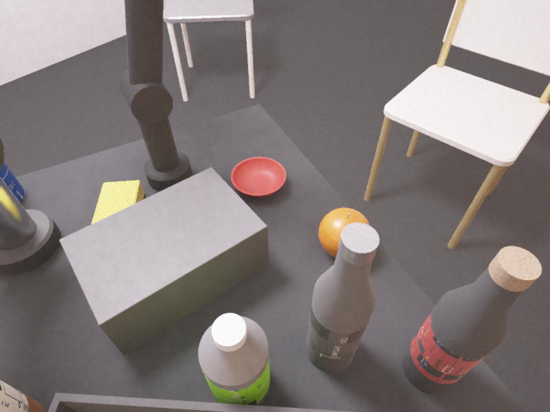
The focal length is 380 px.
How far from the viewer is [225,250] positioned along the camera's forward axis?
1.517 ft

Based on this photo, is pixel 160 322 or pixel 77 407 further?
pixel 160 322

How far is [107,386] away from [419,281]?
46.31 inches

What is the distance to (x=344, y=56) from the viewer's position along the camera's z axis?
97.37 inches

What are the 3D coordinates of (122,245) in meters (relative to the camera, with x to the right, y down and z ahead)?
(-0.189, 0.049, 0.468)

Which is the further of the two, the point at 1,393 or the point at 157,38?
the point at 157,38

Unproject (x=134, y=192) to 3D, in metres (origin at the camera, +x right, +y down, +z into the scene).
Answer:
(-0.222, -0.021, 0.598)

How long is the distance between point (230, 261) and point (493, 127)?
1110 mm

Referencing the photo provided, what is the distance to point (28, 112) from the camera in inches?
81.73

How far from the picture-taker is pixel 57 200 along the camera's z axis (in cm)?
63.8

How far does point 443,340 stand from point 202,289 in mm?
283

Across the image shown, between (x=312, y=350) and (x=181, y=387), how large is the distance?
160mm

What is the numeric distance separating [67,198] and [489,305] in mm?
632

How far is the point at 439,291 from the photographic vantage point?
1344 mm

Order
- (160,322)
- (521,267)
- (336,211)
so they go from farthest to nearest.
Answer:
(336,211), (160,322), (521,267)

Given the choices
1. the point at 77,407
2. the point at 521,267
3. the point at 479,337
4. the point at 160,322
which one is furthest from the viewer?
the point at 160,322

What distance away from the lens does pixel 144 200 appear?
1.700ft

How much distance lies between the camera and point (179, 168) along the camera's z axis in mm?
638

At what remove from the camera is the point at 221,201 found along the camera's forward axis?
1.691ft

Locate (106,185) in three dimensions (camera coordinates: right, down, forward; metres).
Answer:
(-0.270, -0.033, 0.608)

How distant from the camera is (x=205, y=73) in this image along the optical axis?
7.676ft

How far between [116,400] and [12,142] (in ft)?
6.581

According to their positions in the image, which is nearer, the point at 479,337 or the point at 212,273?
the point at 479,337
